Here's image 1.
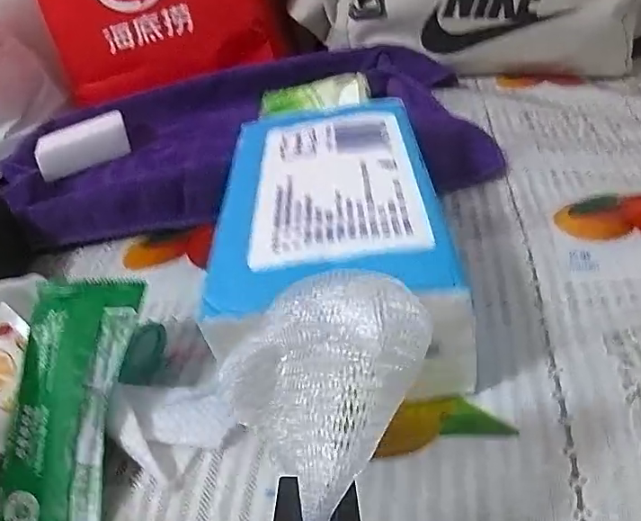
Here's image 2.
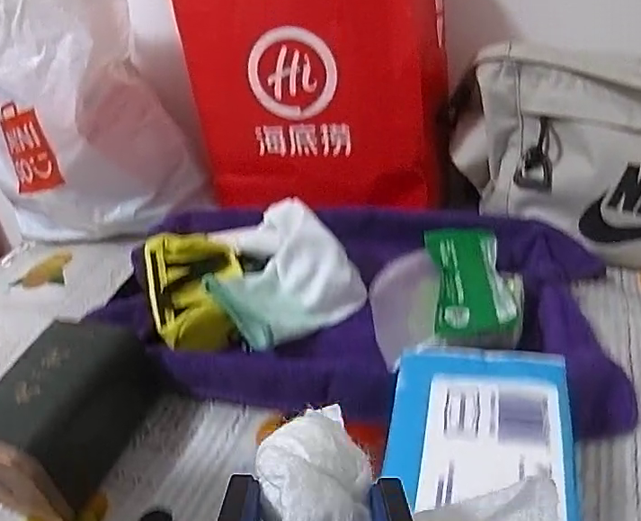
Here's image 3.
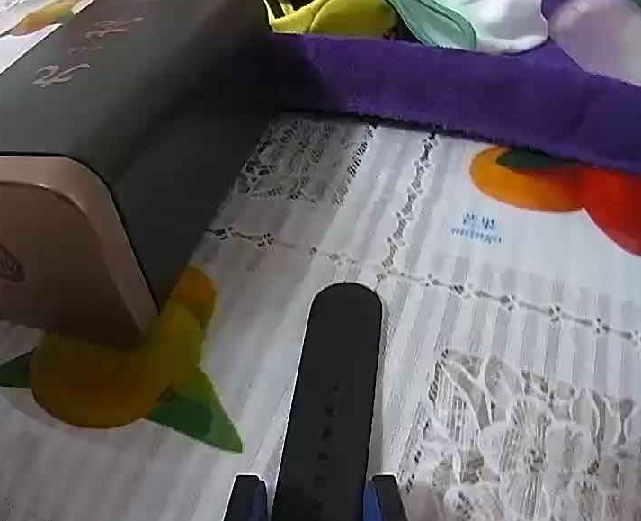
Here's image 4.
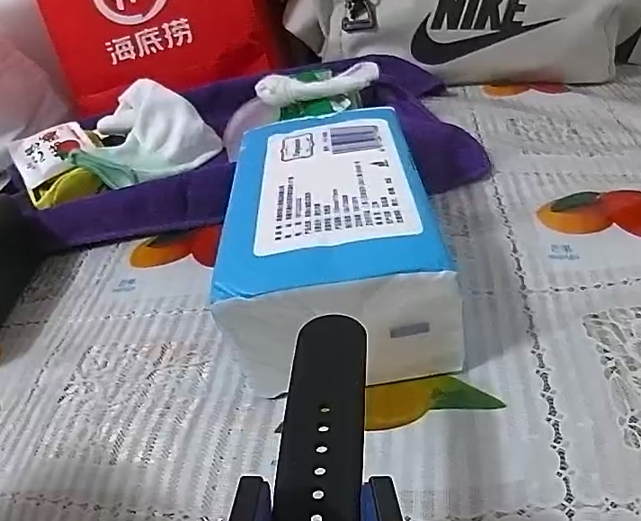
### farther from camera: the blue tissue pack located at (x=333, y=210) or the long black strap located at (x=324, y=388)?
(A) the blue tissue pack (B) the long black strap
(A) the blue tissue pack

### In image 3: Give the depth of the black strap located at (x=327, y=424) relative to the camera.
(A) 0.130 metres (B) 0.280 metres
(A) 0.130 metres

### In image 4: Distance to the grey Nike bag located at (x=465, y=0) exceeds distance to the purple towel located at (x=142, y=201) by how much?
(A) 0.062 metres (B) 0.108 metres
(B) 0.108 metres

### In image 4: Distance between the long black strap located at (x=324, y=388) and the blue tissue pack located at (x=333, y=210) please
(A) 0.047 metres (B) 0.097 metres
(B) 0.097 metres

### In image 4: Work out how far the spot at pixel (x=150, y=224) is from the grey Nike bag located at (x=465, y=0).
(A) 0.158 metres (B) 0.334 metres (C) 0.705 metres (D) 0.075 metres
(B) 0.334 metres

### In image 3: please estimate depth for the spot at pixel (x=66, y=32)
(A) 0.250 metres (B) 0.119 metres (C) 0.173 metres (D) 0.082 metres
(C) 0.173 metres

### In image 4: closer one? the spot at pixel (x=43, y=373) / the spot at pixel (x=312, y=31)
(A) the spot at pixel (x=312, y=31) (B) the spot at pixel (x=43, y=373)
(B) the spot at pixel (x=43, y=373)

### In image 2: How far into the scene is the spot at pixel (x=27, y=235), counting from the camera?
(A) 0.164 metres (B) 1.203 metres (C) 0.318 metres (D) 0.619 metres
(D) 0.619 metres

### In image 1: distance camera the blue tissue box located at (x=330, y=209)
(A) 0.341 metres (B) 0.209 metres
(B) 0.209 metres

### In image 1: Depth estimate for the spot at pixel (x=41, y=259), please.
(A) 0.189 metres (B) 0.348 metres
(B) 0.348 metres

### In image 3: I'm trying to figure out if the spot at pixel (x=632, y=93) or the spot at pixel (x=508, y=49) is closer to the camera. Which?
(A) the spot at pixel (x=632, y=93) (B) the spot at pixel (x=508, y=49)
(A) the spot at pixel (x=632, y=93)

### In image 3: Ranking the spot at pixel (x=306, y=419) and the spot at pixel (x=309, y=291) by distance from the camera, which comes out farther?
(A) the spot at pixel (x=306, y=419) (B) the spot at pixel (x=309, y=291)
(B) the spot at pixel (x=309, y=291)

